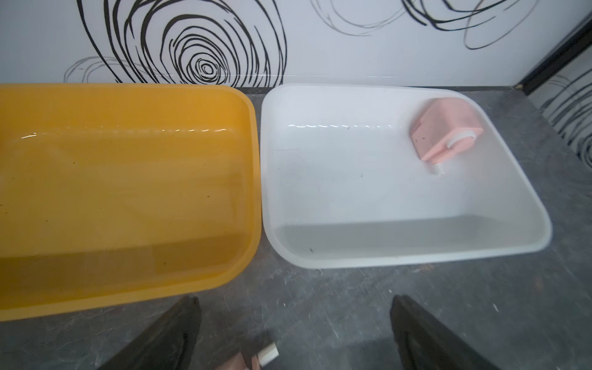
Prompt: Relative to my gripper, is the pink pencil sharpener at column 447, row 129 on the left or the right?
Response: Right.

Prompt: How far off is the white plastic tray at column 358, row 204 from the hand's fingertips?
Response: 23.9 centimeters.

Prompt: which way in the cam pic up or down so the jaws face the pink pencil sharpener at column 447, row 129
Response: Up.

Prompt: Should you shift left or right to be lined up with the glossy yellow plastic tray at column 130, row 180?
Response: Left.

Prompt: From this vantage point, how far off is the glossy yellow plastic tray at column 130, row 180?
Response: 28.8 centimeters.

Prompt: How far does the hand have to reach forward to get level with the pink pencil sharpener at column 447, row 129?
Response: 24.3 centimeters.

